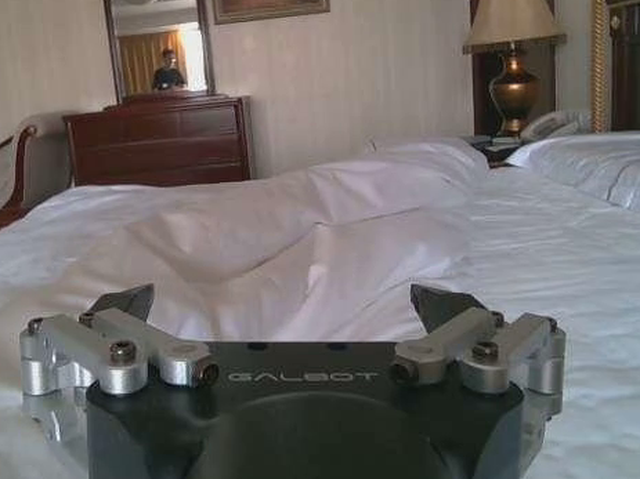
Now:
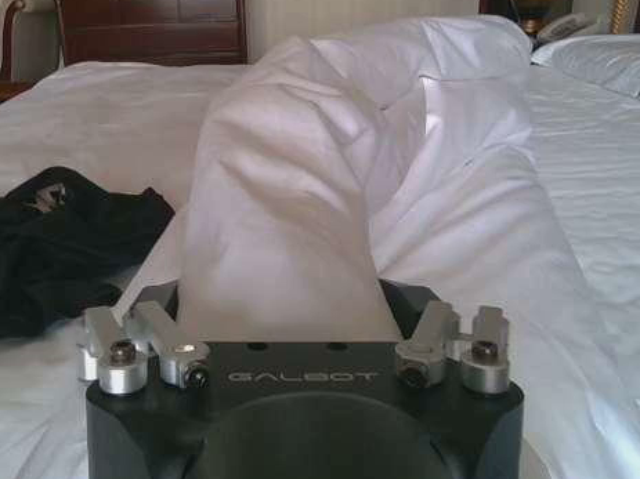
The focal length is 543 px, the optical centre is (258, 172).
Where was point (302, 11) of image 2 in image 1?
[301, 119]
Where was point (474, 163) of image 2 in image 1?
[373, 306]
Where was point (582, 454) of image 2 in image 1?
out of view
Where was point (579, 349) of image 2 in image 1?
out of view
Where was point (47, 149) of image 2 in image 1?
[8, 291]
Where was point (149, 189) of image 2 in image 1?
hidden
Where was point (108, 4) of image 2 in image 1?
[115, 125]
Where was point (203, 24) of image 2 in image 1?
[205, 137]
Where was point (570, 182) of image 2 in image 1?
[514, 304]
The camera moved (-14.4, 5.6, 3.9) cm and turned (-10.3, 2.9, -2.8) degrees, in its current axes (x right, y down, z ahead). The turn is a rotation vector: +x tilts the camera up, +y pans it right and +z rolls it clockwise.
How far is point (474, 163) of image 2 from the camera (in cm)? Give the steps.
Match in image 1: (373, 306)
Lens distortion: small
With the camera's turn undone = (373, 306) rotated by (10.3, -2.9, 2.8) degrees = (338, 210)
Disparity in x = 338 - 474 = -136 px
Pixels from centre = 338 - 258 = 80 px
Depth = (focal length * move right - pixels from centre * move ahead) / disparity = (543 * (-14.4) - 80 * 3.9) / (-136) = (-7819.2 - 312) / (-136) = -8131.2 / (-136) = 59.8 cm
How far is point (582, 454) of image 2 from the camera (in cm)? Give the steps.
Match in image 1: out of view, so can't triangulate
Depth ≈ 32.1 cm
